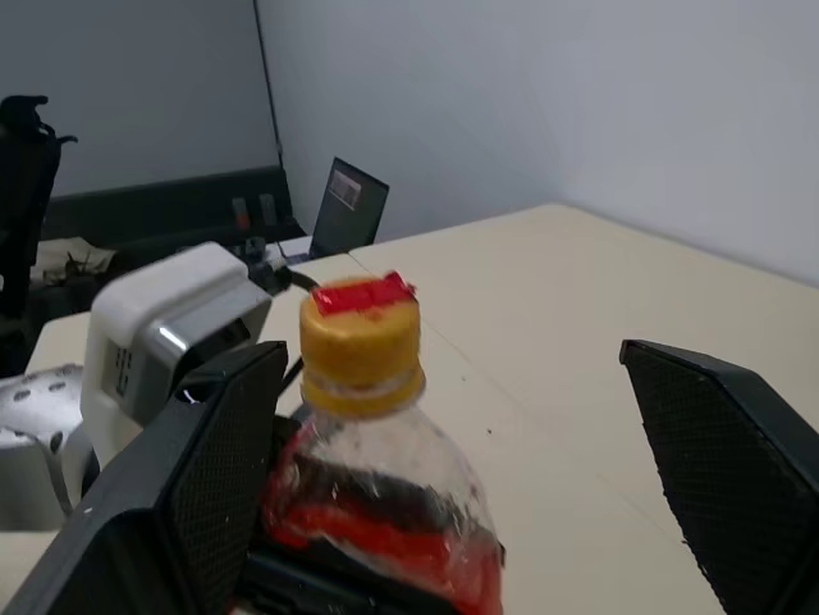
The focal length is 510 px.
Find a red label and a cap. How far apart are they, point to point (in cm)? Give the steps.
Red label: at (385, 291), depth ≈ 11.8 cm
Cap: at (360, 320), depth ≈ 10.8 cm
Difference across the image ≈ 0.8 cm
Depth difference = 11.8 - 10.8 = 1.0 cm
Total distance = √(difference across the image² + depth difference²) = √(0.8² + 1.0²) = 1.3 cm
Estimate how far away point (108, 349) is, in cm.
12.9
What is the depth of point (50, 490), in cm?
18.4
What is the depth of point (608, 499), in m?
0.318
